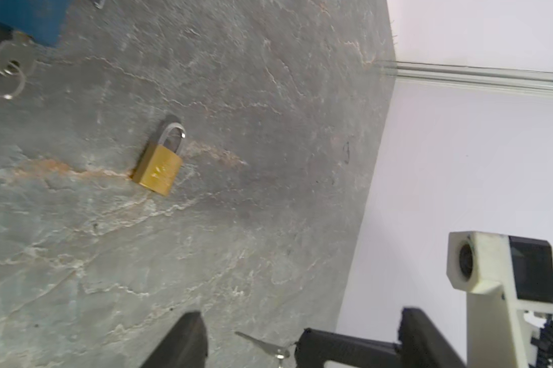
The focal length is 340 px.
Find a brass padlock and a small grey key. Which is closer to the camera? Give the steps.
Brass padlock: at (161, 162), depth ≈ 20.4 cm
Small grey key: at (16, 53), depth ≈ 13.8 cm
Compare the depths: 13.8 < 20.4
Closer: small grey key
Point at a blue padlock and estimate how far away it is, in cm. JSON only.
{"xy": [30, 1], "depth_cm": 13.3}
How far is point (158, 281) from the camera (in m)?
0.230
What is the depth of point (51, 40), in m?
0.143
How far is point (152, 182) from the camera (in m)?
0.202
